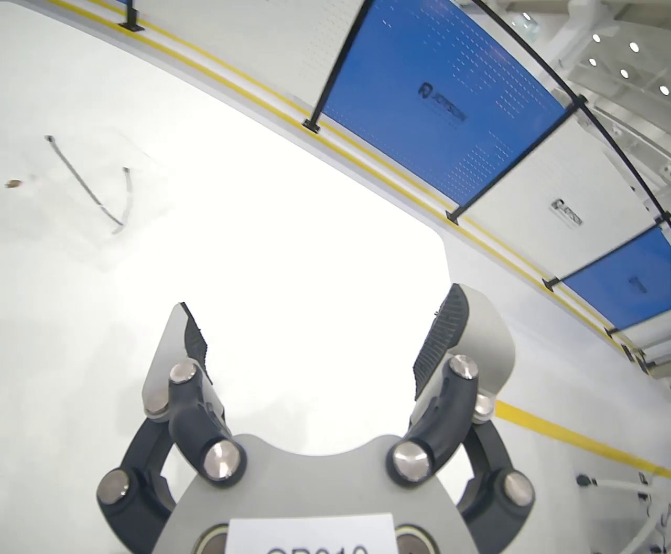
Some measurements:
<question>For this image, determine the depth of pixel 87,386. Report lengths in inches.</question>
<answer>Estimated at 6.9 inches.</answer>
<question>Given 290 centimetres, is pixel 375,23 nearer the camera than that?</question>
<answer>Yes.</answer>
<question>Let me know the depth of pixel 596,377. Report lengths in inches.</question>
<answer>The depth is 74.9 inches.</answer>
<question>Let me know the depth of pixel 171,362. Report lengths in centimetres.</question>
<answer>Close to 8.8 centimetres.</answer>
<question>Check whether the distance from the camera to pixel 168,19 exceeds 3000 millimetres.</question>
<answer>No.</answer>
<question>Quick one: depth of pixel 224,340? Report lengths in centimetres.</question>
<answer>Its depth is about 23.9 centimetres.</answer>
